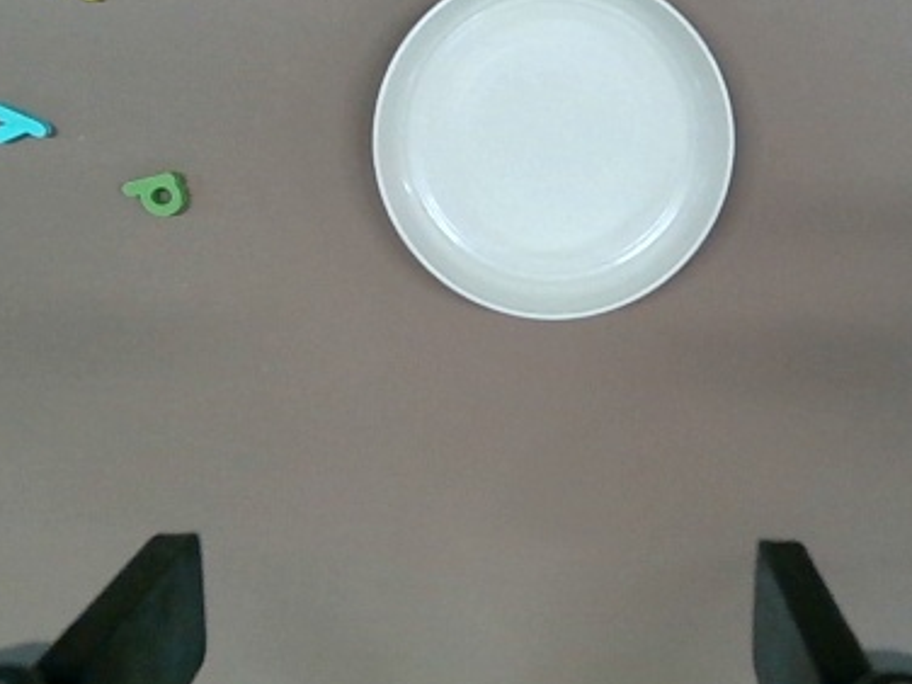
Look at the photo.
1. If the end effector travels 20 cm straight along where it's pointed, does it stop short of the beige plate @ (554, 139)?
Yes.
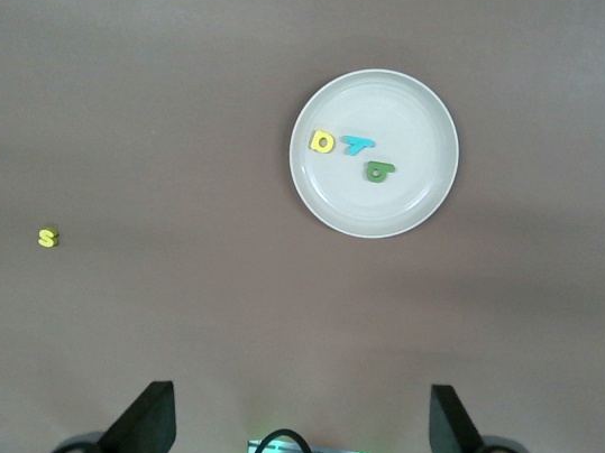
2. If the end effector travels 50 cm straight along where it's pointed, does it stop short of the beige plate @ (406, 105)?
No.
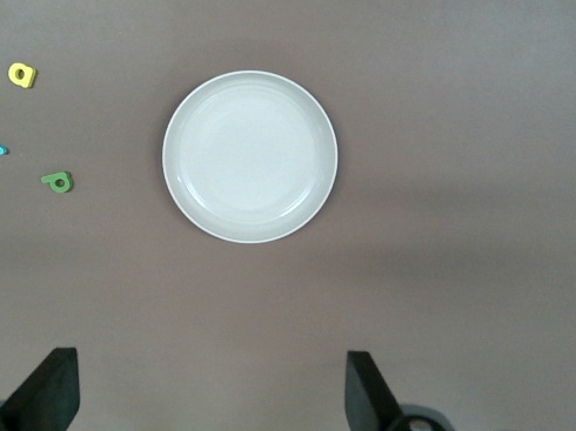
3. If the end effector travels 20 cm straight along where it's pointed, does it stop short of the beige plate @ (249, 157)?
Yes.
